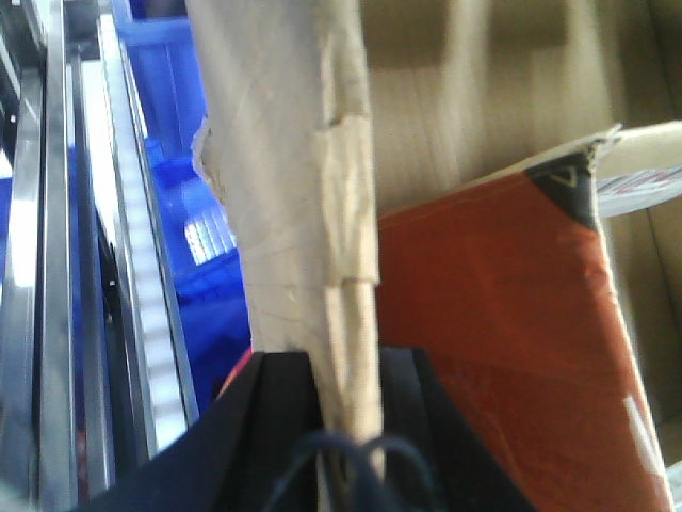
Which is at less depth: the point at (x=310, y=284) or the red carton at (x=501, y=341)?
the point at (x=310, y=284)
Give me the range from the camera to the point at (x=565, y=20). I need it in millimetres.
~339 mm
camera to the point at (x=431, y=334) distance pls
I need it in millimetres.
~221 mm
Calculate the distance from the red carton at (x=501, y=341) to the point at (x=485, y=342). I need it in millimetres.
~10 mm
